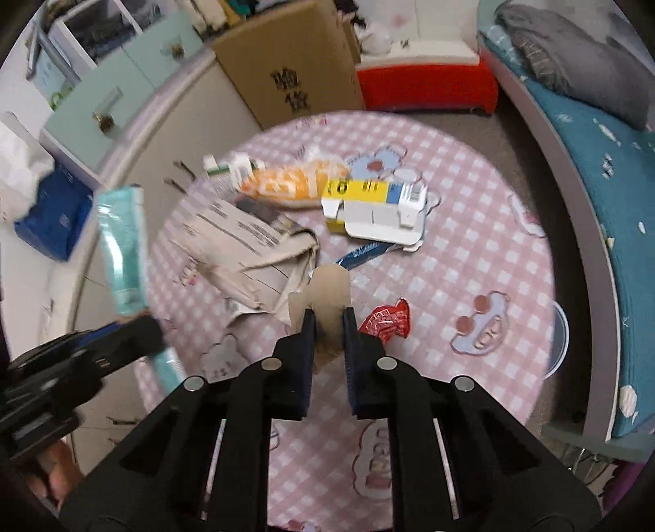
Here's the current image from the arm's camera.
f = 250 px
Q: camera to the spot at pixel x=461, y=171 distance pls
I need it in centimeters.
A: 25.2
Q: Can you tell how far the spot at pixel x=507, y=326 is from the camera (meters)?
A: 0.177
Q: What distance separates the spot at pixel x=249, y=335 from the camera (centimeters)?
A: 24.9
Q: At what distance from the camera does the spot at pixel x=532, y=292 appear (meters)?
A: 0.178
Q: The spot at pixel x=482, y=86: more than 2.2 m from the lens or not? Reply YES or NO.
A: NO
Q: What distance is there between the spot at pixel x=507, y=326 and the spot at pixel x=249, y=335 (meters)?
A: 0.254
